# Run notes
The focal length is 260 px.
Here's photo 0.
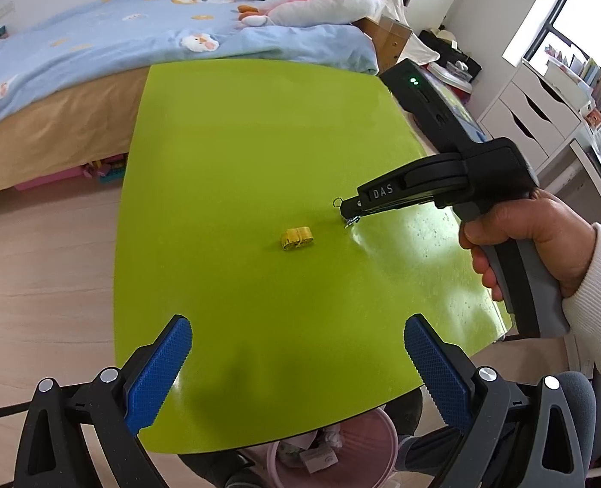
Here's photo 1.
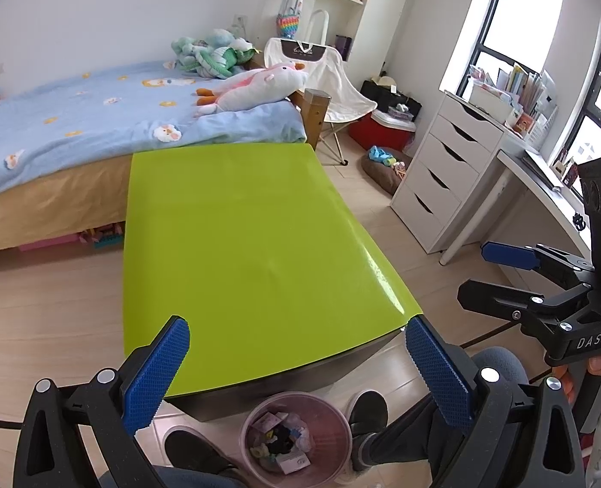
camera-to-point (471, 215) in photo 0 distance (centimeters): 15
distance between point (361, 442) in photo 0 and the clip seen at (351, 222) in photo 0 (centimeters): 43
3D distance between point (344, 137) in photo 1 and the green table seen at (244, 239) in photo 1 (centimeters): 169
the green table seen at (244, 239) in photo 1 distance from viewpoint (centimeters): 45
